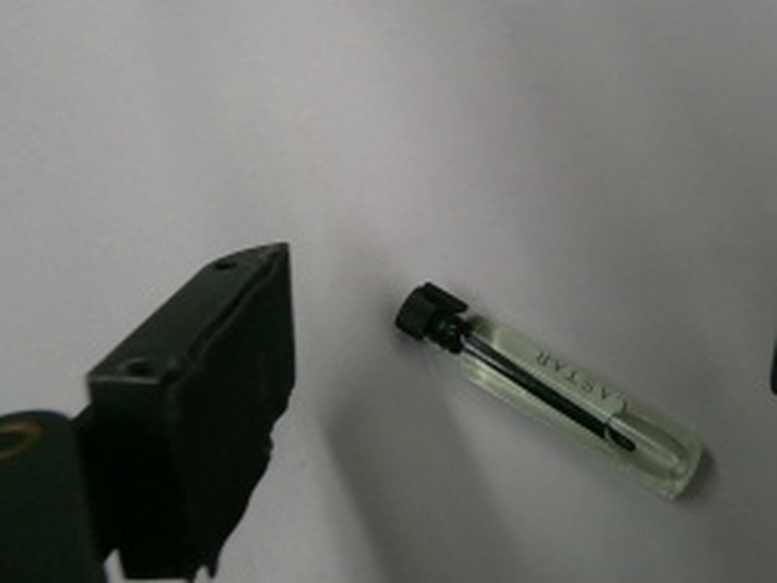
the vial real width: 10 mm
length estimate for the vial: 52 mm
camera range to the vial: 106 mm
